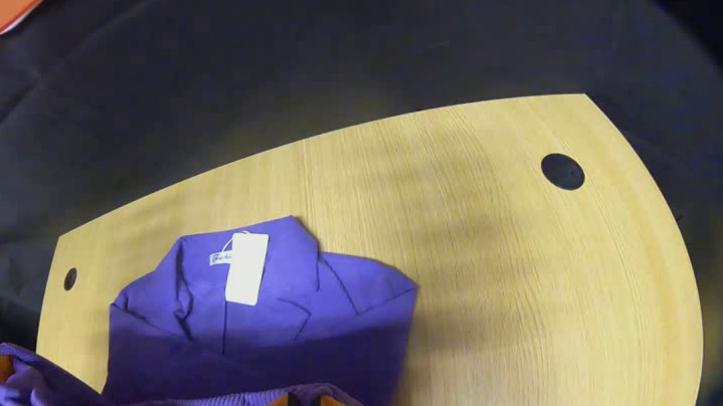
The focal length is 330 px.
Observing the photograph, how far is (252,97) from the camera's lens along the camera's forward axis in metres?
0.326

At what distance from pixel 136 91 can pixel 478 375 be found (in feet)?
1.455

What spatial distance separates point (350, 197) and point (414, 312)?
6.45 inches

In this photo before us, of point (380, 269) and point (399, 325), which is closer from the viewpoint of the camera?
point (399, 325)

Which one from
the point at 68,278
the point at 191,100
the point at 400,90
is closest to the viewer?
the point at 191,100

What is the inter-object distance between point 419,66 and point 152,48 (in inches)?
10.29

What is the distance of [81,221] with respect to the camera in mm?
476

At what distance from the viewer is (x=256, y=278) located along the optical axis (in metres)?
0.326

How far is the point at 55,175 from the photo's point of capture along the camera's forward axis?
0.314m

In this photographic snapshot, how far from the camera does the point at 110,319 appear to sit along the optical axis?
0.335 m

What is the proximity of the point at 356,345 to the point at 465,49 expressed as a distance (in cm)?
35.3

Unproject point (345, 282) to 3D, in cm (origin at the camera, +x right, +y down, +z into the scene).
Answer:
(-1.4, 8.7, 30.3)

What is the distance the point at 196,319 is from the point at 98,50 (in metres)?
0.348

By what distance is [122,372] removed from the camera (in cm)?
27.8

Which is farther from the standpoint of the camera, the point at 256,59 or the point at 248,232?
the point at 248,232

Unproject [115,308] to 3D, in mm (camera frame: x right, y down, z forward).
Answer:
(-353, 161, 343)

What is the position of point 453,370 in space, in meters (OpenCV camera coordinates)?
(0.087, 0.155, 0.236)

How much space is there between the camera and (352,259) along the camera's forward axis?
31.6 centimetres

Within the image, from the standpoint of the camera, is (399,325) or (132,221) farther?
(132,221)

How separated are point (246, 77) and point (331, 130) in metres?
0.157

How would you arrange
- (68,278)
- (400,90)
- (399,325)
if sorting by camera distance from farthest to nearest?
1. (68,278)
2. (400,90)
3. (399,325)

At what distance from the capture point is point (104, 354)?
31.0 cm

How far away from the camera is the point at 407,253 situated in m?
0.314
